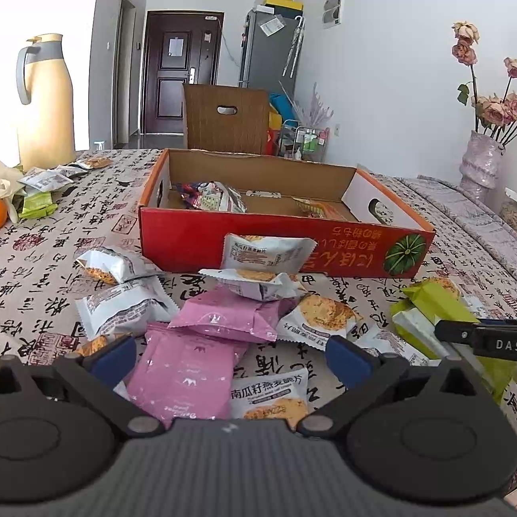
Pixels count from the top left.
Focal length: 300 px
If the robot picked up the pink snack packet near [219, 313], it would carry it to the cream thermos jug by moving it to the left in the frame.
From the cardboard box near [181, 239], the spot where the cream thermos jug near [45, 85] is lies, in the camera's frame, 0.33 m to the left, 0.34 m up and 0.17 m forward.
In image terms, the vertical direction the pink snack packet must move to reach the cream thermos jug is up.
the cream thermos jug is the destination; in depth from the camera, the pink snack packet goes farther
